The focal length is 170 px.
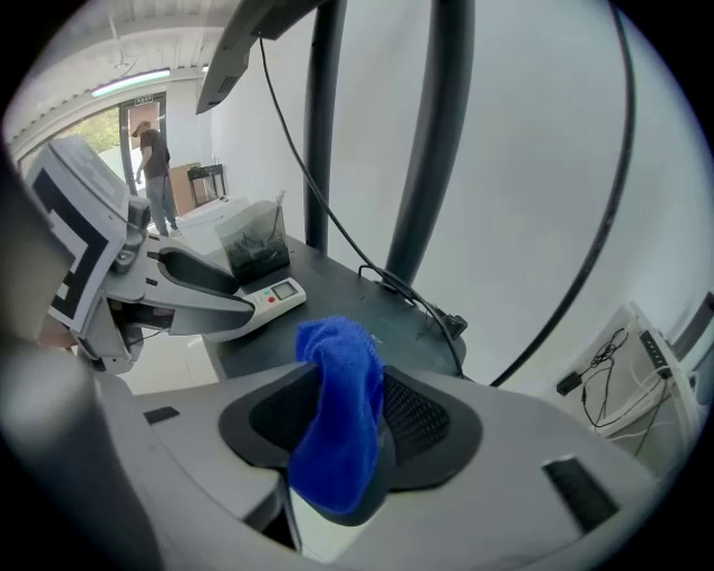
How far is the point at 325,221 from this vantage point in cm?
30.7

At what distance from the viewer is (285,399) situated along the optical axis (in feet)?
0.20

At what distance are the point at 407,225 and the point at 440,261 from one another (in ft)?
1.23

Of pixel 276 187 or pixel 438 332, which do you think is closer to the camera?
pixel 438 332

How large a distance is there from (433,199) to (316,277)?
18.0 cm

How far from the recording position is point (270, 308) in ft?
0.55

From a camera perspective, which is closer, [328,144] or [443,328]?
[443,328]

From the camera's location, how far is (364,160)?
0.52 m

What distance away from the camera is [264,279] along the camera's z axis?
232 millimetres

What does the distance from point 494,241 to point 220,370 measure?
0.60m

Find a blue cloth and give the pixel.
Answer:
(340, 424)

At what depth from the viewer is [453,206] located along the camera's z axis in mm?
406

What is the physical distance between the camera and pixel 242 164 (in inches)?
43.44

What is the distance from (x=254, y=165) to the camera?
98.1 cm

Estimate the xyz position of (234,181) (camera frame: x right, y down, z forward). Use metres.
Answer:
(-1.211, -1.035, 1.325)

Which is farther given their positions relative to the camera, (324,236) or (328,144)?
(324,236)

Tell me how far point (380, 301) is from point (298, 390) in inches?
6.08

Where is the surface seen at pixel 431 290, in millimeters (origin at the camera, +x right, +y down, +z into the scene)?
(267, 23, 563)
